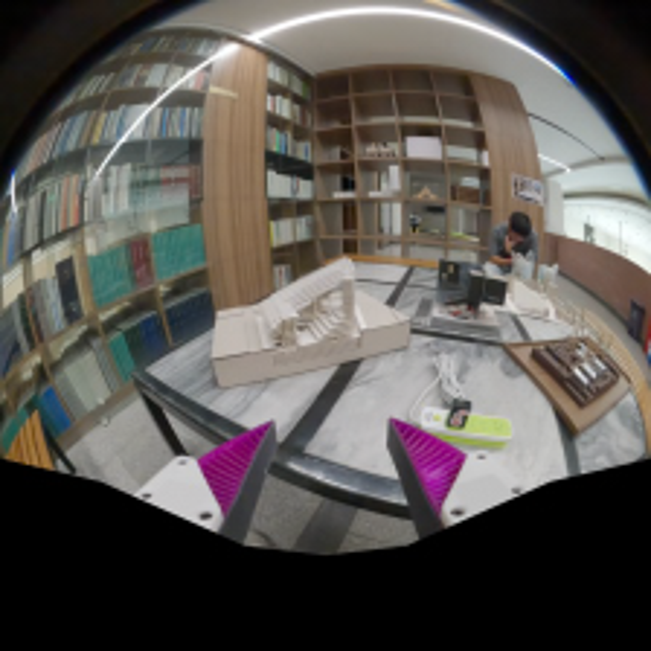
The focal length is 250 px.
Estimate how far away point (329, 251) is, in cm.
365.2
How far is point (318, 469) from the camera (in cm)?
37.3
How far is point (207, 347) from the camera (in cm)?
77.9
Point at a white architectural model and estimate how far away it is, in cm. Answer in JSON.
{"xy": [321, 321], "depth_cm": 68.2}
